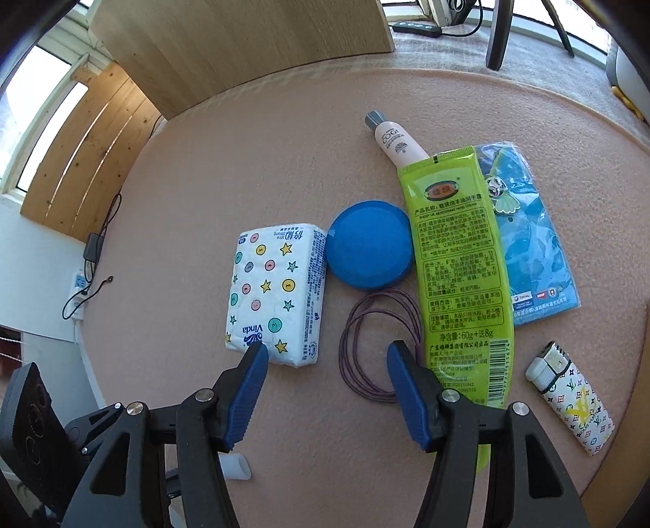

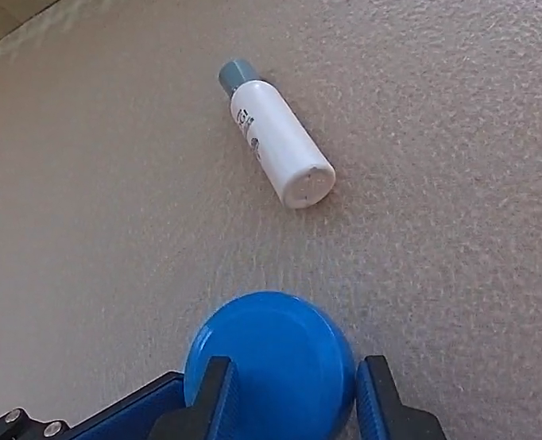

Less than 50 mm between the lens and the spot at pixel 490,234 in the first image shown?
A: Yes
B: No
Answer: B
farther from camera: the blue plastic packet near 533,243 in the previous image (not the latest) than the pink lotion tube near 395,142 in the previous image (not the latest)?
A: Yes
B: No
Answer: B
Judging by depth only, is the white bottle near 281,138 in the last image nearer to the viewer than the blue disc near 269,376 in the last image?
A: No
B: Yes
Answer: A
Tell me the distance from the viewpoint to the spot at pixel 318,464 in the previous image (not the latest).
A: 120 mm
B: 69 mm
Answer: A
